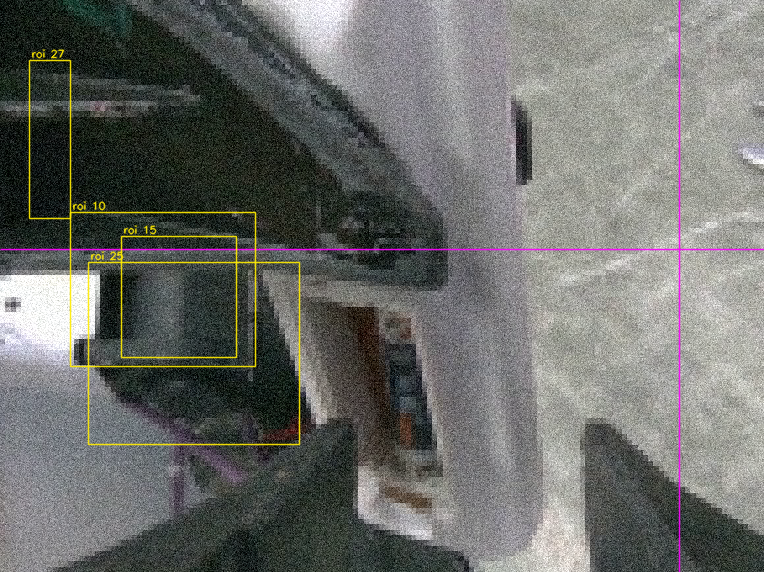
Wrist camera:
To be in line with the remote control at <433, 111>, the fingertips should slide 0.002 meters left.
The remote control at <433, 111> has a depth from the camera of 0.098 meters.
